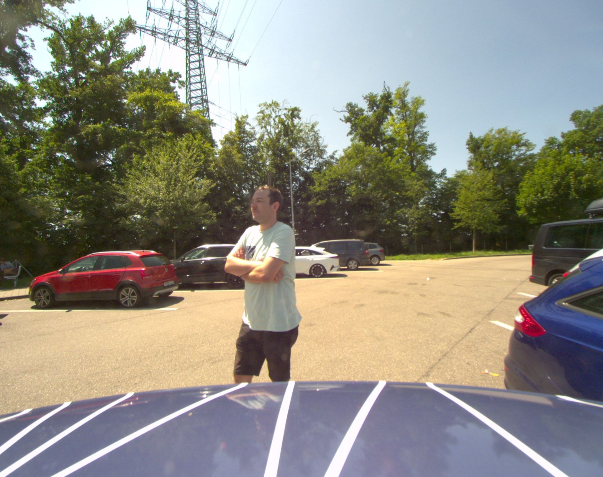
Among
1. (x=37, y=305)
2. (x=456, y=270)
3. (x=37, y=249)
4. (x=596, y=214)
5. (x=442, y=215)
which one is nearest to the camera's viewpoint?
(x=596, y=214)

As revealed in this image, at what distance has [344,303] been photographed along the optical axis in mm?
7408

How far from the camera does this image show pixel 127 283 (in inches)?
261

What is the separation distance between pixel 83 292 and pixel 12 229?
8.72 metres

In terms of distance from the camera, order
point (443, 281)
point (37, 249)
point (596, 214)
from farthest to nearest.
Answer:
point (37, 249) → point (443, 281) → point (596, 214)

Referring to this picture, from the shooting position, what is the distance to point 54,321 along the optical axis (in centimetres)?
612

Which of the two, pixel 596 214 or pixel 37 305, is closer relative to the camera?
pixel 596 214

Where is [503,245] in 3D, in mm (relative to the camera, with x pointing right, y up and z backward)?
(28274, -1025, -38535)

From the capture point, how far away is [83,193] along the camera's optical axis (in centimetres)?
1977

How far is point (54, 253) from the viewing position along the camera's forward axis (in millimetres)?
17723

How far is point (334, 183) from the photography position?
31261mm

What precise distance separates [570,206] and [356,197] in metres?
18.6

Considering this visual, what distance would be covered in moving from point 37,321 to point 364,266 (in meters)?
13.0

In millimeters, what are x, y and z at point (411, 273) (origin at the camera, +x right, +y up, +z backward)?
(5535, -1779, -13564)

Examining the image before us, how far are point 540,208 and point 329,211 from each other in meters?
19.7

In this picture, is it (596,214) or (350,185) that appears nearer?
(596,214)

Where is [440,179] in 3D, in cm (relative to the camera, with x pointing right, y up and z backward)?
(2002, 848, -3974)

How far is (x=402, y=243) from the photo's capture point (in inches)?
1340

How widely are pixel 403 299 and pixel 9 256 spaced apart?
23297 millimetres

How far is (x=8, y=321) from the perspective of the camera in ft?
20.2

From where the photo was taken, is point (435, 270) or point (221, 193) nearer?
point (435, 270)

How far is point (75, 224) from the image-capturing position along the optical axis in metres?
18.1

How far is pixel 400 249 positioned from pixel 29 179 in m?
32.6
